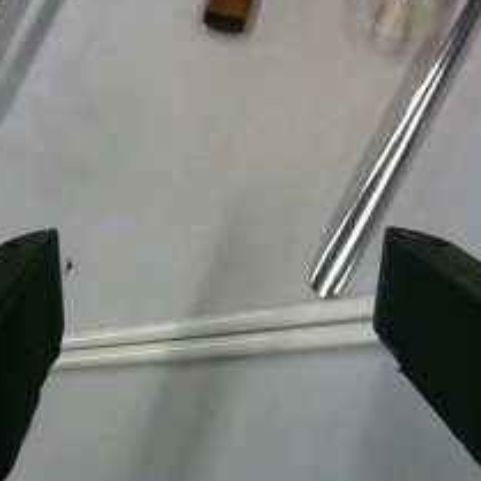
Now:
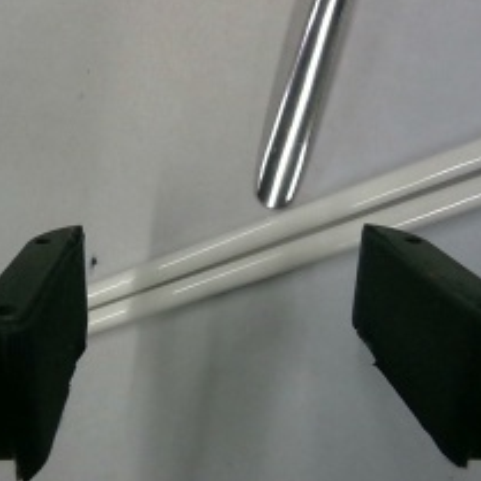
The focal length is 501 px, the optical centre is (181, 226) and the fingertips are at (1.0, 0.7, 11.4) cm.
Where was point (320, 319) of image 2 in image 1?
[346, 396]
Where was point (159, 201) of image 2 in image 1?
[231, 270]
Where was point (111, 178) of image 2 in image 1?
[197, 241]
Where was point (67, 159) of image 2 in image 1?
[166, 219]
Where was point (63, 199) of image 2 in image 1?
[155, 248]
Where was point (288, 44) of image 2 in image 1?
[357, 175]
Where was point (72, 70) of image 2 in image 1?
[185, 153]
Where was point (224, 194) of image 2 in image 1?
[284, 276]
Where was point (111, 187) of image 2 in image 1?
[195, 249]
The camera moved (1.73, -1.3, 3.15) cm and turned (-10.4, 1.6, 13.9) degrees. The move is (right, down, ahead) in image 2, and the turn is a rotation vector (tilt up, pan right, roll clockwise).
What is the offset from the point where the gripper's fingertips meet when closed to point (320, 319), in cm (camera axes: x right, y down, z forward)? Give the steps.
Same point in image 1: (346, 396)
Lens distortion: small
Corrected for the turn = (346, 396) rotated by (10.4, -1.6, -13.9) degrees = (349, 259)
Shift in y = 259 - 319 = -60 px
Pixels from centre = 259 - 226 = 33 px
Depth = (focal length * move down - pixels from centre * move ahead) / shift = (501 * (-1.3) - 33 * 3.15) / (-60) = (-651.3 - 103.95) / (-60) = -755.25 / (-60) = 12.6 cm
Right of the camera = (x - centre x) * depth / focal length = (320 - 181) * 12.6 / 501 = 3.5 cm
Down from the camera = (y - centre y) * depth / focal length = (319 - 226) * 12.6 / 501 = 2.3 cm
From the fingertips = (right, down, depth) - fingertips = (3.5, 2.3, 12.6) - (1.0, 0.7, 11.4) = (2.5, 1.6, 1.2) cm
Would closing now pinch that exact spot? no
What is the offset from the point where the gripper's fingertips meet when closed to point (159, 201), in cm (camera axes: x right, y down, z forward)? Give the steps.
Same point in image 1: (231, 270)
Lens distortion: small
Corrected for the turn = (231, 270) rotated by (10.4, -1.6, -13.9) degrees = (215, 168)
Shift in x = 215 - 159 = 56 px
Pixels from centre = 215 - 181 = 34 px
Depth = (focal length * move right - pixels from centre * move ahead) / shift = (501 * 1.73 - 34 * 3.15) / 56 = (866.73 - 107.1) / 56 = 759.63 / 56 = 13.6 cm
Right of the camera = (x - centre x) * depth / focal length = (159 - 181) * 13.6 / 501 = -0.6 cm
Down from the camera = (y - centre y) * depth / focal length = (201 - 226) * 13.6 / 501 = -0.7 cm
From the fingertips = (right, down, depth) - fingertips = (-0.6, -0.7, 13.6) - (1.0, 0.7, 11.4) = (-1.6, -1.4, 2.2) cm
Would closing now pinch that exact spot? no
